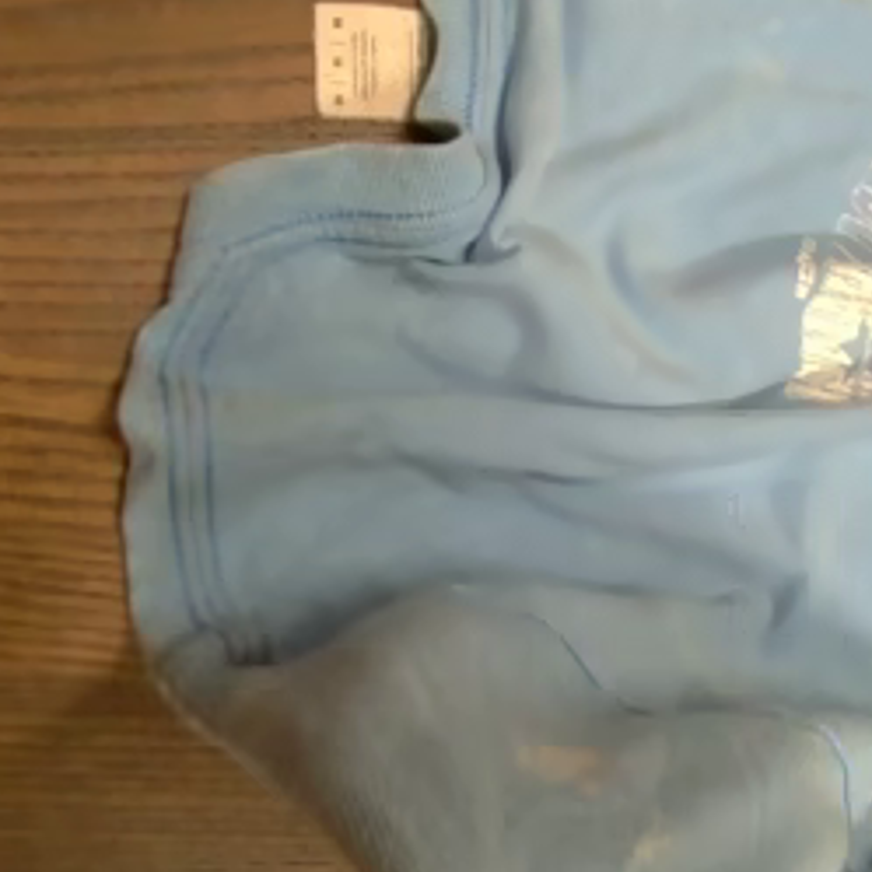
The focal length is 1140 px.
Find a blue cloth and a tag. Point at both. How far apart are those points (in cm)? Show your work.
Blue cloth: at (800, 488), depth ≈ 29.8 cm
Tag: at (348, 61), depth ≈ 26.8 cm
Offset in the image plane ≈ 15.2 cm
Depth offset = 29.8 - 26.8 = 3.0 cm
Total distance = sqrt(offset in the image plane^2 + depth offset^2) = sqrt(15.2^2 + 3.0^2) = 15.5 cm
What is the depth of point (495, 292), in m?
0.27
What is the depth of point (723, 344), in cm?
28.9
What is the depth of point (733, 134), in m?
0.29
